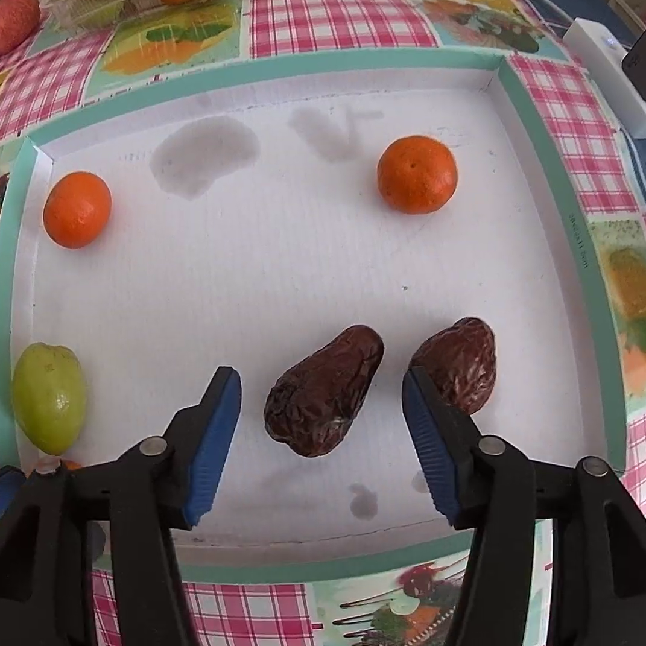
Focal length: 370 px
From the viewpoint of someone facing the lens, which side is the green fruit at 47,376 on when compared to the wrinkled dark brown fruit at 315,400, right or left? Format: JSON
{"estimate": "right"}
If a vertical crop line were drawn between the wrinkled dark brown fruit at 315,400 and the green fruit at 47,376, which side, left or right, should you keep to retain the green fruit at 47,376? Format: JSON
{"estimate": "left"}
